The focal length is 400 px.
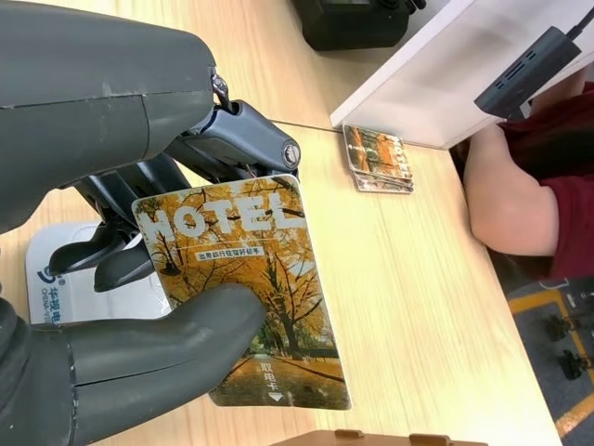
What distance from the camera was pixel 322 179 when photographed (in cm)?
38.5

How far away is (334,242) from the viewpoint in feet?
1.196

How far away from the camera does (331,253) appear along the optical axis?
35.8 cm

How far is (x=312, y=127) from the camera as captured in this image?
40.6 centimetres

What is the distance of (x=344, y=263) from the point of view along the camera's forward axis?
1.189 feet

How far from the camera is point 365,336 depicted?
0.344 metres

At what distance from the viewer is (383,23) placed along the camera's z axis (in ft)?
1.532

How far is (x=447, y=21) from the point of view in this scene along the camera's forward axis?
0.312 m

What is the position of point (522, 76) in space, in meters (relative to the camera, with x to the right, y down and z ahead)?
(0.165, -0.108, 0.306)

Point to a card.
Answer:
[262,280]

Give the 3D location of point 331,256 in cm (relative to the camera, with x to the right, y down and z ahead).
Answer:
(3.0, 3.0, 35.6)

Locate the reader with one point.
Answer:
(71, 280)
